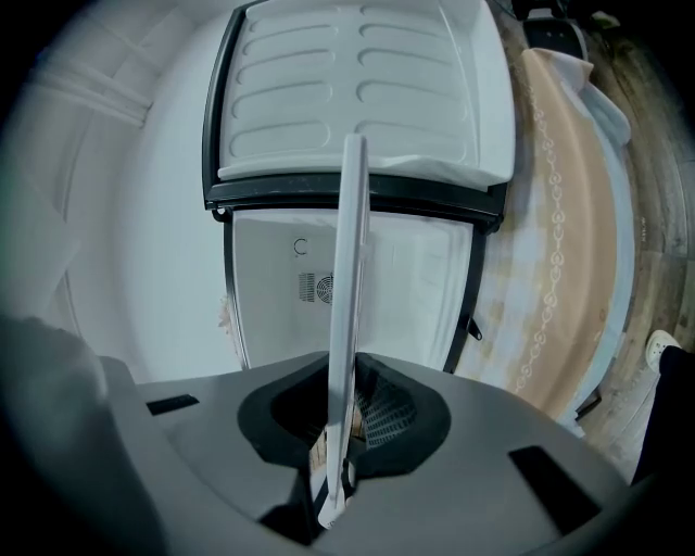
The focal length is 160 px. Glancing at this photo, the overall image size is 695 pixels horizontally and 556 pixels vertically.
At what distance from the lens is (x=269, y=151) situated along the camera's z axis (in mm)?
176

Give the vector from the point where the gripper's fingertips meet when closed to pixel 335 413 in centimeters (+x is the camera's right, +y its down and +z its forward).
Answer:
(-0.2, 2.9, -2.7)

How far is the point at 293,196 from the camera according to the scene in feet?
0.636

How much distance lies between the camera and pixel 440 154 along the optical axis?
16.8 cm

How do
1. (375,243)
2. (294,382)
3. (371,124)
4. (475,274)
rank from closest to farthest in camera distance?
(294,382), (371,124), (475,274), (375,243)

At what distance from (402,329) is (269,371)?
19.32 inches

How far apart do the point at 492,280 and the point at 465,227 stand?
0.104 metres

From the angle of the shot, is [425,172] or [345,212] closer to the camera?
[345,212]

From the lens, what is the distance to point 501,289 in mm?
211

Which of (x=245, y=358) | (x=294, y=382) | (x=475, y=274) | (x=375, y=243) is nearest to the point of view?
(x=294, y=382)

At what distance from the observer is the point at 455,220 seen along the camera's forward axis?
236 millimetres

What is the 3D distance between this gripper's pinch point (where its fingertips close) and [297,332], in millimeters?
473

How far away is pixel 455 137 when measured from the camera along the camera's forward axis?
15.6cm

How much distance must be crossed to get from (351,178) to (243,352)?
395 mm

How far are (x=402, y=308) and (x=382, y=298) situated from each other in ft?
0.234

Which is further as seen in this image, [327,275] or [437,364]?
[327,275]

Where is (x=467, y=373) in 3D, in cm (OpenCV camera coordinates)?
(23.6, 19.8, 25.9)

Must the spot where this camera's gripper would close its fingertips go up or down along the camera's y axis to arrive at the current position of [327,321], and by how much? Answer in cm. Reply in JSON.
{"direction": "down", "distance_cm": 9.9}

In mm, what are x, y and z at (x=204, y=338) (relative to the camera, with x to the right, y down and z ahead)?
(-747, 329, 654)

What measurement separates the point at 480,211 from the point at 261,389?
0.953 ft

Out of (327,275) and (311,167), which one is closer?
(311,167)

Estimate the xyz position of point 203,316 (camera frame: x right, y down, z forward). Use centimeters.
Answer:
(-71.7, 20.6, 63.8)

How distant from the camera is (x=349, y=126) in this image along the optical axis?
164 millimetres

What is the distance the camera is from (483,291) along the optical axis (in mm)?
250

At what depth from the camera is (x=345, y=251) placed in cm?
7.6

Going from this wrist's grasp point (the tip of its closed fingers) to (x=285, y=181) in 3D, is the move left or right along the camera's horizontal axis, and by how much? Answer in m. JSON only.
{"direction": "left", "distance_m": 0.074}

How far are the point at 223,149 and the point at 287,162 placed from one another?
0.122 meters
